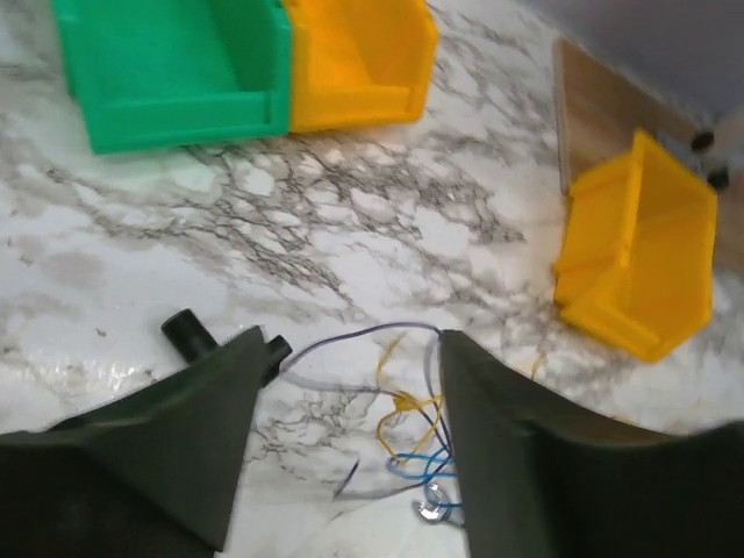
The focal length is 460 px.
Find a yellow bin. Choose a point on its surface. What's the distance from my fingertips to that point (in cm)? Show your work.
Where the fingertips would meet: at (355, 342), depth ≈ 14.9 cm
Yellow bin: at (629, 299), depth ≈ 47.2 cm
Ahead = object depth - fingertip depth = 47.2 - 14.9 = 32.3 cm
Right of the fingertips ≈ 27.2 cm
Down from the fingertips ≈ -0.3 cm
Straight-line distance = sqrt(ahead^2 + right^2 + down^2) = sqrt(32.3^2 + 27.2^2 + (-0.3)^2) = 42.2 cm
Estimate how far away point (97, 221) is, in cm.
26.3
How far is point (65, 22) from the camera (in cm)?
21.1
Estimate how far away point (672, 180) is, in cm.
43.7
